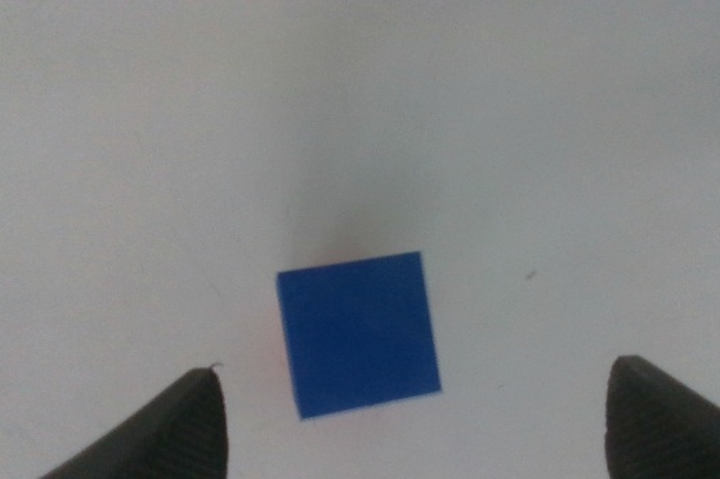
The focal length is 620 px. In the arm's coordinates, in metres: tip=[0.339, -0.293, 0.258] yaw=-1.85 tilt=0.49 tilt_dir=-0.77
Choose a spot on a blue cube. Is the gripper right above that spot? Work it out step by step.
Blue cube: at (361, 333)
Spot straight below the gripper: (342, 359)
Error right in the picture ≈ 0.007 m
Error up in the picture ≈ 0.008 m
Picture right, in the arm's axes = (cos(yaw), sin(yaw)) = (cos(-1.85), sin(-1.85)) = (-0.276, -0.961)
Picture up, in the arm's axes = (-sin(yaw), cos(yaw)) = (0.961, -0.276)
Move = error right × picture right + error up × picture up = 0.007 × (-0.276, -0.961) + 0.008 × (0.961, -0.276) = (0.006, -0.009) m
Target = tip + move = (0.339, -0.293) + (0.006, -0.009) = (0.345, -0.302) m
Length of the move = √(0.006² + (-0.009)²) = 0.011 m
Lined up (within 0.02 m)? 0.011 < 0.02, so yes
